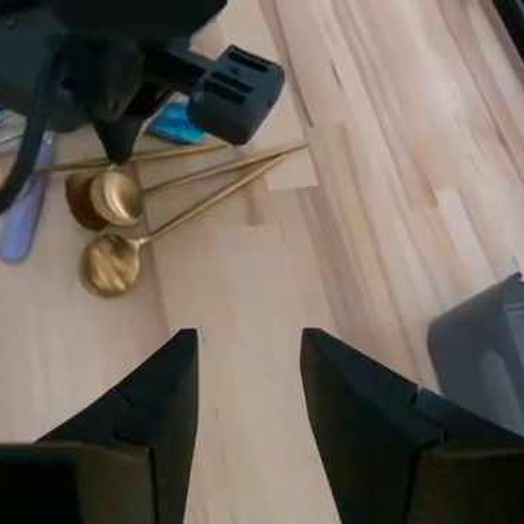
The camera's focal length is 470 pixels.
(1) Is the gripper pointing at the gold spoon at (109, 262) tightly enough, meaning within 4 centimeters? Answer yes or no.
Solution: No.
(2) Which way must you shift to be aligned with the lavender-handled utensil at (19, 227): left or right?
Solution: Left.
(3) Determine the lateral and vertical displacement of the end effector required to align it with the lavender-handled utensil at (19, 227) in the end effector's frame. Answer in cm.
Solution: 13.5 centimeters left; 2.8 centimeters down.
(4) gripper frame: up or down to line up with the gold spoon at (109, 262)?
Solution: Down.
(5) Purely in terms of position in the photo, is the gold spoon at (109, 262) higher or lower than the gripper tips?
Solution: Higher.
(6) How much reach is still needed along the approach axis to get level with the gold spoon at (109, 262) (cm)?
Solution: 18.8 centimeters.
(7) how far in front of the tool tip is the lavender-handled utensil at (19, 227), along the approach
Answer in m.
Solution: 0.195 meters.
